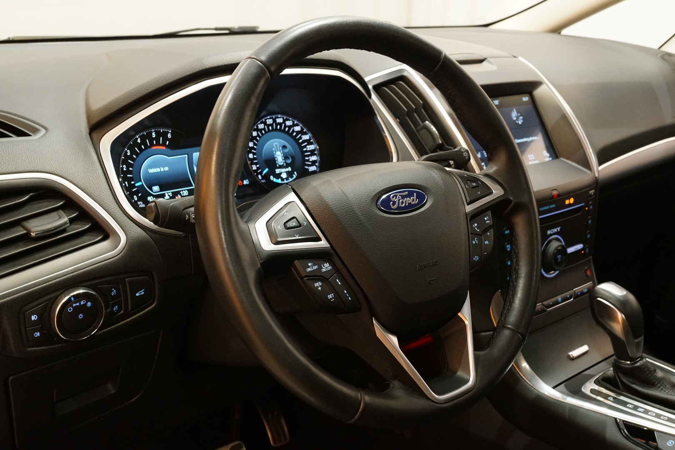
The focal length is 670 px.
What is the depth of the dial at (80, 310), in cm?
67.0
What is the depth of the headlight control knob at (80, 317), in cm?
67.0
